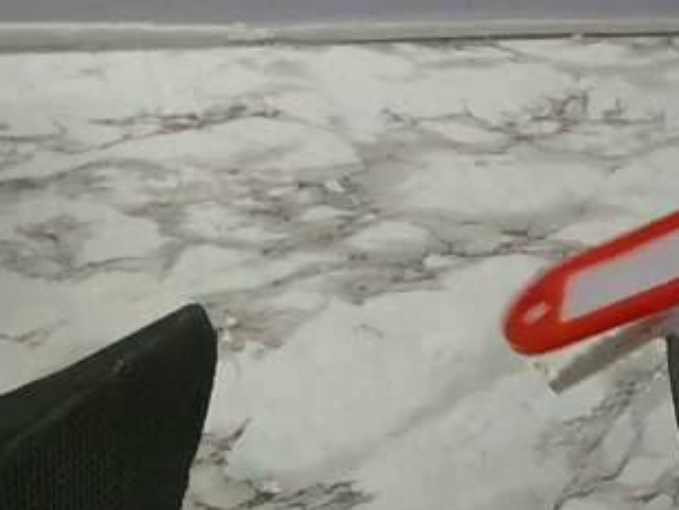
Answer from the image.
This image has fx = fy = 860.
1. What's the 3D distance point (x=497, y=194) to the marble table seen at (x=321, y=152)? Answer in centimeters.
About 10.1 centimeters.
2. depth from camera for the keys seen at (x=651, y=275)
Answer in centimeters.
About 12.0 centimeters.
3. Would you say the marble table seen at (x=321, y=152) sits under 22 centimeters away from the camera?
No.
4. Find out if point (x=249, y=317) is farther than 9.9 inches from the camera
Yes.
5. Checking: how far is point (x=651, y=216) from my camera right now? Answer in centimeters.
About 47.7 centimeters.
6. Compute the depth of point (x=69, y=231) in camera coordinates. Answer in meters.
About 0.420 meters.
